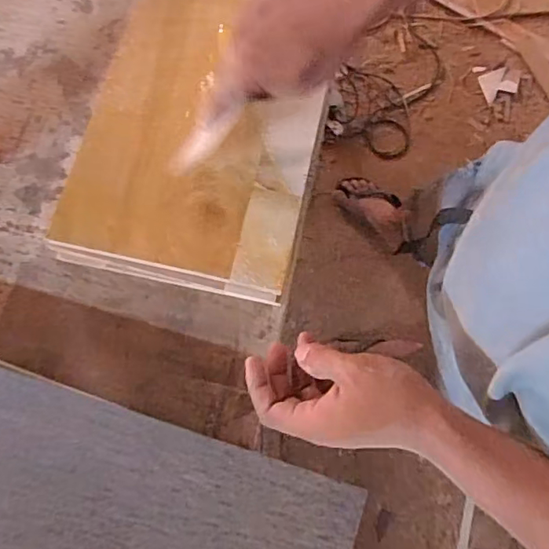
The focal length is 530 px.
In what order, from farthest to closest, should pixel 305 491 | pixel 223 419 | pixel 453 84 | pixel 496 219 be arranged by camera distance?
pixel 453 84, pixel 223 419, pixel 305 491, pixel 496 219

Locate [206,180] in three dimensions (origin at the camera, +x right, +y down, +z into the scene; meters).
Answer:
(-0.066, -0.098, 0.527)

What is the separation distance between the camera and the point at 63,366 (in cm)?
55.2

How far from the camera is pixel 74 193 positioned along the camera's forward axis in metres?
0.520

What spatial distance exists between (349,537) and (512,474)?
0.576 feet

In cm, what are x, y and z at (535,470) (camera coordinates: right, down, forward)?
(17.3, 12.4, 37.3)

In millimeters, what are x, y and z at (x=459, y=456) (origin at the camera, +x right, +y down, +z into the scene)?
(125, 117, 378)

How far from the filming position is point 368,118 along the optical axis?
57.32 inches

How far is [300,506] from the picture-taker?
492 millimetres

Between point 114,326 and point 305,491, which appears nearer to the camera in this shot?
point 305,491

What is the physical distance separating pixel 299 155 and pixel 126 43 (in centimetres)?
22.9

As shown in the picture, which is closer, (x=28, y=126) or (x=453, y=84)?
(x=28, y=126)

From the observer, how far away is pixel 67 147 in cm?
59.0

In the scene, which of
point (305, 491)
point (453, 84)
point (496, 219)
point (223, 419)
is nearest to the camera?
point (496, 219)

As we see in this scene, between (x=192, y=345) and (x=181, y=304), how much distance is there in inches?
1.65

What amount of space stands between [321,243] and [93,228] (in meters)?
0.932

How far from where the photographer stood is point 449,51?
1.493 metres

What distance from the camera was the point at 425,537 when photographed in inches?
50.13

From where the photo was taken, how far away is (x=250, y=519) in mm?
492

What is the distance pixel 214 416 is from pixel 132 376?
0.088 m

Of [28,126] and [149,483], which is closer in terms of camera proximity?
[149,483]

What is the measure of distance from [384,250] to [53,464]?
1.030m

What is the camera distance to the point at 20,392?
504mm
